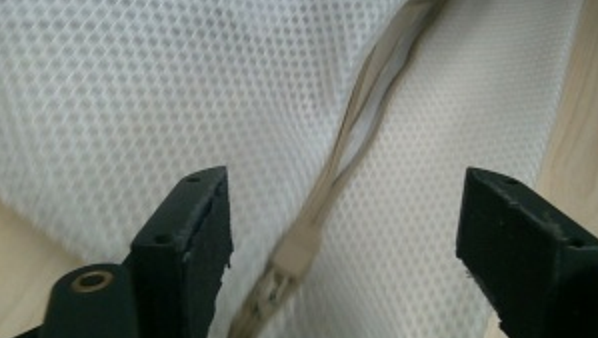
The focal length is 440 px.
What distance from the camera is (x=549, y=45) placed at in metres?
0.22

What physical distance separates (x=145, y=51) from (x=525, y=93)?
0.17m

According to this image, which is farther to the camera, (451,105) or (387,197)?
(451,105)

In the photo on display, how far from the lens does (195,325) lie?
0.07 meters

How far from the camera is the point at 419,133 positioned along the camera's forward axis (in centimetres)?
18.5

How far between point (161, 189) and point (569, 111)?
0.19m

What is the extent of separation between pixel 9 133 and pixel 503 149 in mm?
188

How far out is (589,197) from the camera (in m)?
0.18

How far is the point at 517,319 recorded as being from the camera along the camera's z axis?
0.249ft

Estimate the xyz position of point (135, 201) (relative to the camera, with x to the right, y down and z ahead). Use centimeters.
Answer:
(-4.9, 1.0, 13.1)

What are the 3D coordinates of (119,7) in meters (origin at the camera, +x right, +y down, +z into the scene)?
(-0.061, -0.055, 0.149)

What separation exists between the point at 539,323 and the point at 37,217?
14.4 centimetres

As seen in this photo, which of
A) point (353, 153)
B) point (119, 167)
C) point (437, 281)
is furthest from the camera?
point (353, 153)

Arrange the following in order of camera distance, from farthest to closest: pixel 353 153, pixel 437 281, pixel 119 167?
pixel 353 153
pixel 437 281
pixel 119 167

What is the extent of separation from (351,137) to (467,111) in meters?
0.06

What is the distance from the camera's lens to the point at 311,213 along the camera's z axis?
0.511 ft

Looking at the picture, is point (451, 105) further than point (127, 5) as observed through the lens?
Yes

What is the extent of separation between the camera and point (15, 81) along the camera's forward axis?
0.14 m

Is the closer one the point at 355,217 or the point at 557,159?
the point at 355,217

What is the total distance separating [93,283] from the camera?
0.07 meters

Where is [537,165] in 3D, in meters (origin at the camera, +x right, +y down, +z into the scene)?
(0.103, -0.002, 0.185)

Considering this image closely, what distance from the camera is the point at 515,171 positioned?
7.18 inches

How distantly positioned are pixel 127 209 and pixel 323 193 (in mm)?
68
